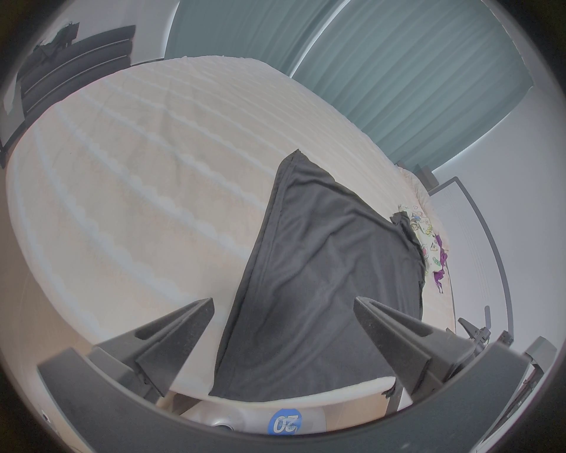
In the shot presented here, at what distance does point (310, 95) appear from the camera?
79.6 cm

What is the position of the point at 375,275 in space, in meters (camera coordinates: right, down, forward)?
(0.201, 0.105, 0.289)

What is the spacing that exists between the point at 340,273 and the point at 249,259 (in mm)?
154

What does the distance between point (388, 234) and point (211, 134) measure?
50.5cm

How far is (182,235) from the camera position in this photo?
0.155m

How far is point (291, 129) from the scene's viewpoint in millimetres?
395

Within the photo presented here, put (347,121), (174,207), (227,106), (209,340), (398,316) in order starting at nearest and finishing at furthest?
(398,316), (209,340), (174,207), (227,106), (347,121)

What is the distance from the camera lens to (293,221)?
237 mm

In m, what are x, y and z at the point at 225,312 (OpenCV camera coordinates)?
(-0.059, 0.090, 0.144)

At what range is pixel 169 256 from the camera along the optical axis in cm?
13.9

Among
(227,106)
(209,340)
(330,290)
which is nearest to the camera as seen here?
(209,340)

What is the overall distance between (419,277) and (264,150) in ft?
2.063

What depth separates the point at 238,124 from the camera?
29.2cm

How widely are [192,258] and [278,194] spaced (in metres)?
0.155

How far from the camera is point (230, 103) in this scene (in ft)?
1.042

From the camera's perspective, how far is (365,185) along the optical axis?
0.482 m

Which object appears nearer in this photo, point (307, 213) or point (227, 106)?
point (307, 213)

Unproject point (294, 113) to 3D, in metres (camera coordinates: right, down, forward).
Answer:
(0.047, -0.410, 0.476)

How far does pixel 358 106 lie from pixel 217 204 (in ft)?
5.364

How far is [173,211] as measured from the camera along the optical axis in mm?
160

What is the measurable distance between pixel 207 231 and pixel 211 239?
0.011 m

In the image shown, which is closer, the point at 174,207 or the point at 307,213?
the point at 174,207
